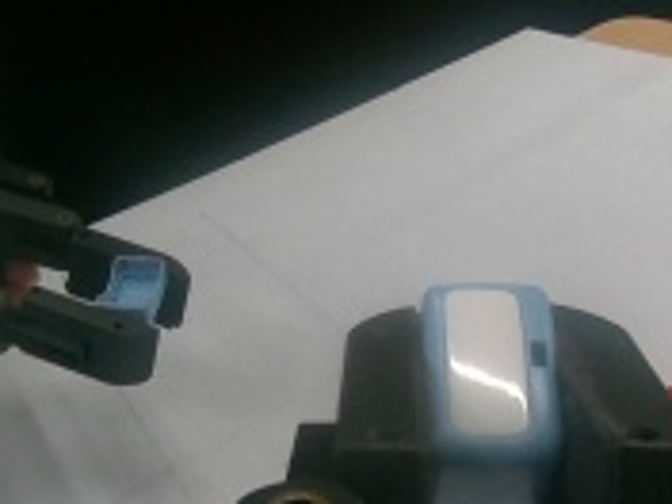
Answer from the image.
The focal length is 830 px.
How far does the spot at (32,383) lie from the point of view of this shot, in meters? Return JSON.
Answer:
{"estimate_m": 0.390}
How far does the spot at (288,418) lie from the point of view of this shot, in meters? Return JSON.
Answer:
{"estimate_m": 0.323}
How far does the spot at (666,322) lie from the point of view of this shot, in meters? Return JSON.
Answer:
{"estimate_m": 0.309}
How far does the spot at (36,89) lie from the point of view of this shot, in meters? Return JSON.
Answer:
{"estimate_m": 0.666}
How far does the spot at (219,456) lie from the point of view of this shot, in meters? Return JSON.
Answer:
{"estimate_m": 0.314}
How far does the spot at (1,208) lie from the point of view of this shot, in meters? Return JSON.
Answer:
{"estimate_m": 0.277}
